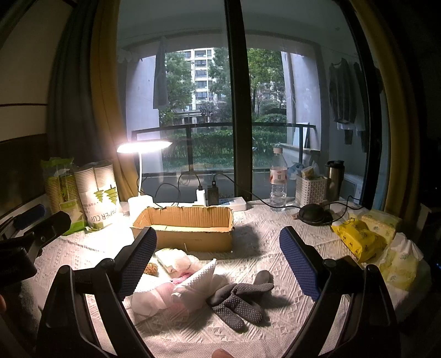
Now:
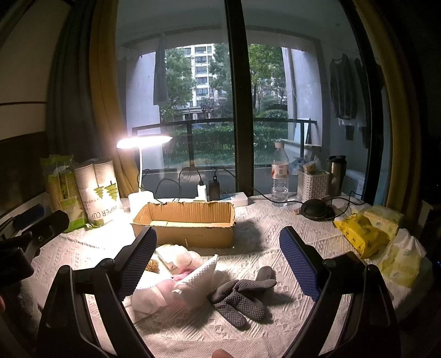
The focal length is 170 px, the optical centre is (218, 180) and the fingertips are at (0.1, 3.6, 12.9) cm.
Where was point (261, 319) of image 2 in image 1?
[259, 322]
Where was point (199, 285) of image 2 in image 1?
[198, 289]
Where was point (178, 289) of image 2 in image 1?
[177, 292]
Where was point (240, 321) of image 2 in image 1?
[238, 324]
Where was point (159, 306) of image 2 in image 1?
[158, 309]
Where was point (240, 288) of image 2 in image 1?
[238, 291]
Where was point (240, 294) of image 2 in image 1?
[238, 298]
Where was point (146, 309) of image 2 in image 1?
[146, 311]
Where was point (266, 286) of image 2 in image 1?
[264, 290]
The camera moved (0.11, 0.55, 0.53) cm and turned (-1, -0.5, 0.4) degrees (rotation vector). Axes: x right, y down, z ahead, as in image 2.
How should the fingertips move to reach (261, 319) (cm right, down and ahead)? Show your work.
In image 1: (259, 322)
Lens distortion: too large to triangulate
Depth by eye ≈ 19.4 cm
Right of the camera ≈ 6.9 cm
Down from the camera ≈ 22.1 cm
Offset = (right, down, depth) - fingertips = (6.9, 22.1, 19.4) - (0.1, 3.6, 12.9) = (6.8, 18.5, 6.5) cm
Between the fingers? no
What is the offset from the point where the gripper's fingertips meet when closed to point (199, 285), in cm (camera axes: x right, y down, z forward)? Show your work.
In image 1: (198, 289)
Lens distortion: too large to triangulate
Depth by eye ≈ 24.7 cm
Right of the camera ≈ -3.2 cm
Down from the camera ≈ 18.0 cm
Offset = (right, down, depth) - fingertips = (-3.2, 18.0, 24.7) - (0.1, 3.6, 12.9) = (-3.3, 14.4, 11.8) cm
Between the fingers? no
